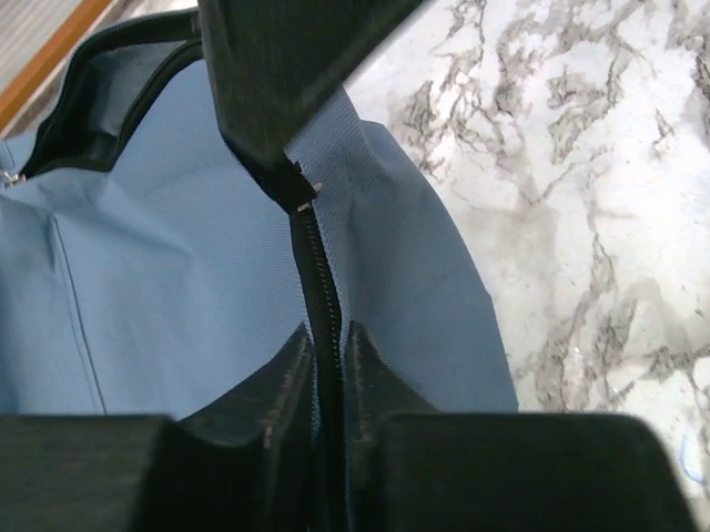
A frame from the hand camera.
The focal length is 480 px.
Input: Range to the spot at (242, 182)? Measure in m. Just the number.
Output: 0.214
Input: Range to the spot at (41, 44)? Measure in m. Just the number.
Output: 0.383
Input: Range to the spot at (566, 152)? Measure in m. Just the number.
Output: 0.291
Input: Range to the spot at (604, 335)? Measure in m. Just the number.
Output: 0.249
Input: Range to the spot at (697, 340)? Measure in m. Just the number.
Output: 0.242
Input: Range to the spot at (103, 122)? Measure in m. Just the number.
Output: 0.259
